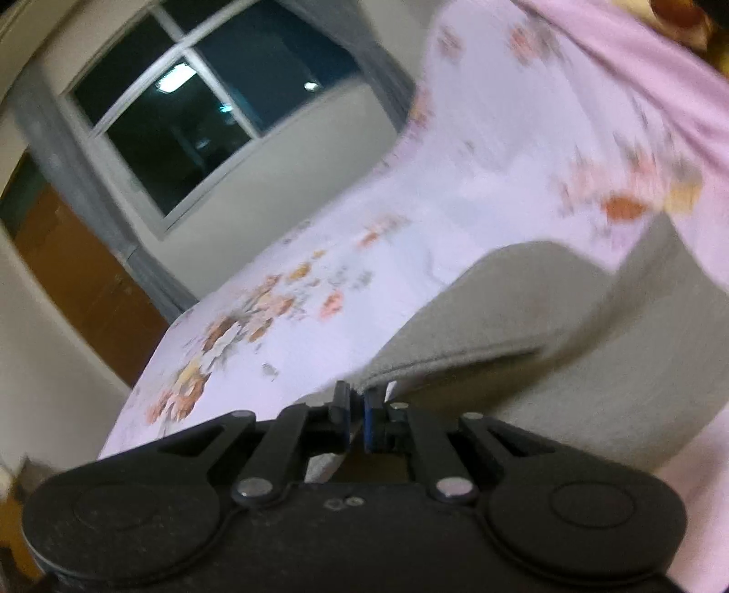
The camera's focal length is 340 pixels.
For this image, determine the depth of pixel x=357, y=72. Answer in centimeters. Approx. 164.3cm
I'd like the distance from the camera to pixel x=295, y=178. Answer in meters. Approx. 1.850m
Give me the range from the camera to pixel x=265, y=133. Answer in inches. Approx. 69.7in
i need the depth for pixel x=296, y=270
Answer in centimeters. Approx. 76.2cm
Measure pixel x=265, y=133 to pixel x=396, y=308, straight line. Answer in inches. Approx. 72.1in
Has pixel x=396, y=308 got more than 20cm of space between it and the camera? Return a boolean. True
